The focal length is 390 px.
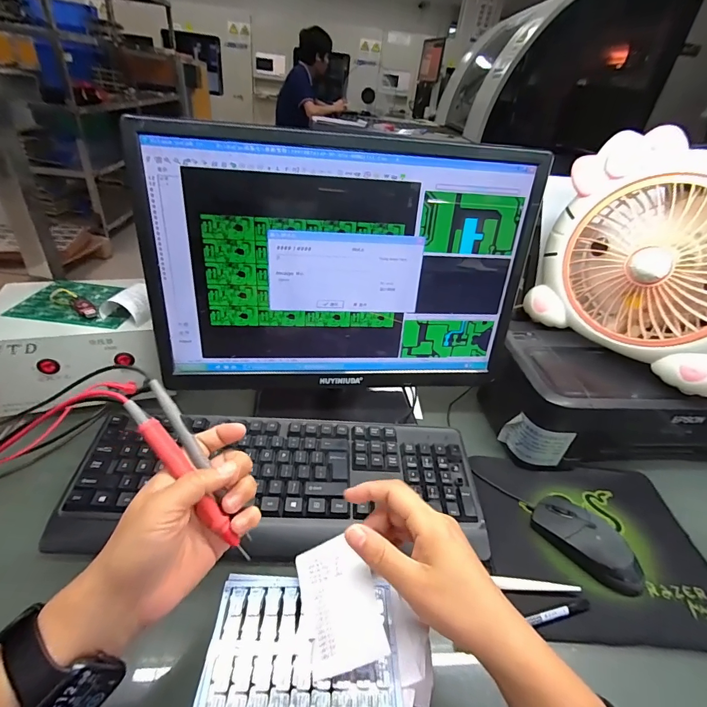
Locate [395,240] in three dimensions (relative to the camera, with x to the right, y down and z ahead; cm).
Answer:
(4.8, -12.9, 44.3)

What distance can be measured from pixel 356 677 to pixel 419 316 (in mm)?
359

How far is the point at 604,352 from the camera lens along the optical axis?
1.807 ft

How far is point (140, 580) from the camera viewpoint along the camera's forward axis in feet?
0.786

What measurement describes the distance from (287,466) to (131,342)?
10.09 inches

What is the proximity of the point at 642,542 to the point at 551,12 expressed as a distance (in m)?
2.492

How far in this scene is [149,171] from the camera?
37.8cm

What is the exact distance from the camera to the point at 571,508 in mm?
439

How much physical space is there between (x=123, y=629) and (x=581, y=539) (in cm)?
41.7

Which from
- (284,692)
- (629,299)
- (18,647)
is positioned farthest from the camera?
(629,299)

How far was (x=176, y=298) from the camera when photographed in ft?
1.436

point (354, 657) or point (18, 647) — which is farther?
point (354, 657)

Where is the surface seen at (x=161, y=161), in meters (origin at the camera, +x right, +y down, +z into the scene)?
(-0.186, -0.186, 0.377)

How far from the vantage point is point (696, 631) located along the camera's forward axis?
1.244 feet

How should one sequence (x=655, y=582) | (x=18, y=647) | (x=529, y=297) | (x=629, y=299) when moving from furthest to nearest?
1. (x=529, y=297)
2. (x=629, y=299)
3. (x=655, y=582)
4. (x=18, y=647)

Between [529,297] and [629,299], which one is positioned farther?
[529,297]

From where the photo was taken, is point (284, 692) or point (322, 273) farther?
point (322, 273)

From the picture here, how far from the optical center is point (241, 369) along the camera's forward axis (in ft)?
1.613

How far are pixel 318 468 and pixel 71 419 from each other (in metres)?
0.304

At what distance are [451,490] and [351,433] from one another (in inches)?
5.27

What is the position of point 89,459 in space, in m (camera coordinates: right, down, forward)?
(-0.288, 0.116, 0.423)

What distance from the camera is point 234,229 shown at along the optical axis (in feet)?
1.365

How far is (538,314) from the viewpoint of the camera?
0.567 m
